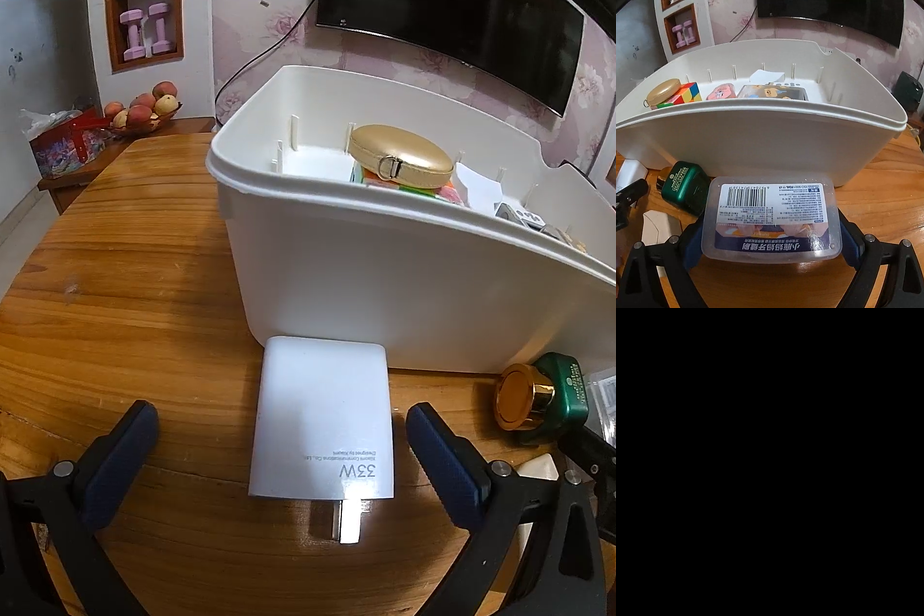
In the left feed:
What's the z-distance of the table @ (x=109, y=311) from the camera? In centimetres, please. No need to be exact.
13 centimetres
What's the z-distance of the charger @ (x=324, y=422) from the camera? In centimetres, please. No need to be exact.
9 centimetres
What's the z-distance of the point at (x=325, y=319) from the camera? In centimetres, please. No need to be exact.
9 centimetres
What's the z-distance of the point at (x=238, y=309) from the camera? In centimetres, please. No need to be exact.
14 centimetres
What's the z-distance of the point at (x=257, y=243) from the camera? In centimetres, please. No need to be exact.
7 centimetres
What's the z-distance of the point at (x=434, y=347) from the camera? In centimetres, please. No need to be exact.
11 centimetres
